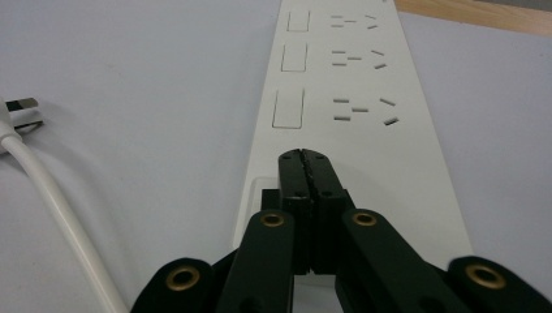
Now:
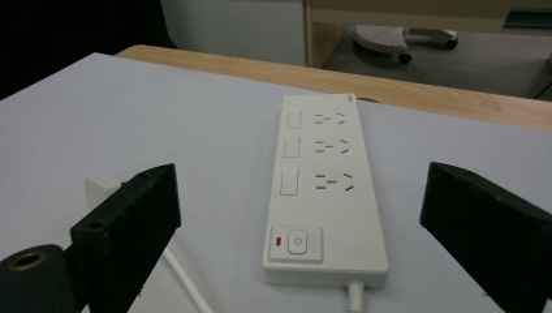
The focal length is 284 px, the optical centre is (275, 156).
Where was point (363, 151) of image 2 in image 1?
[411, 68]
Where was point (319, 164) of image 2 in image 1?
[339, 83]
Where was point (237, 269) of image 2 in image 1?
[191, 248]
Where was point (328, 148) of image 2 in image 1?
[353, 60]
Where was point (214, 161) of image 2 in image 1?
[174, 80]
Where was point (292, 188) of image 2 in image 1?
[292, 117]
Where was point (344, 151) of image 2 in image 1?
[379, 67]
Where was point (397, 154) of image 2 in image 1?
[453, 82]
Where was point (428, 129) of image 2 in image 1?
[497, 51]
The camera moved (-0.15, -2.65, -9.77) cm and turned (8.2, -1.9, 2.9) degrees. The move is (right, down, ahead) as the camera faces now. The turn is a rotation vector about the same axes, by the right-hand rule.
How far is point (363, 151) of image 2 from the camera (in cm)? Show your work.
In image 1: (411, 68)
Lens distortion: small
With the camera's turn undone = (411, 68) rotated by (-8.2, 1.9, -2.9) degrees = (414, 103)
Disparity in x = 414 − 363 = 51 px
Pixels from centre = 414 − 275 = 139 px
Depth = (focal length × move right − pixels from centre × move ahead) ÷ disparity = (284 × (-0.15) − 139 × (-9.77)) ÷ 51 = (-42.6 − (-1358.03)) ÷ 51 = 1315.43 ÷ 51 = 25.8 cm
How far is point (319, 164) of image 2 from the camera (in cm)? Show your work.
In image 1: (339, 83)
Lens distortion: small
With the camera's turn undone = (339, 83) rotated by (-8.2, 1.9, -2.9) degrees = (344, 121)
Disparity in y = 121 − 164 = -43 px
Pixels from centre = 121 − 156 = -35 px
Depth = (focal length × move down − pixels from centre × move ahead) ÷ disparity = (284 × (-2.65) − (-35) × (-9.77)) ÷ (-43) = (-752.6 − 341.95) ÷ (-43) = -1094.55 ÷ (-43) = 25.5 cm
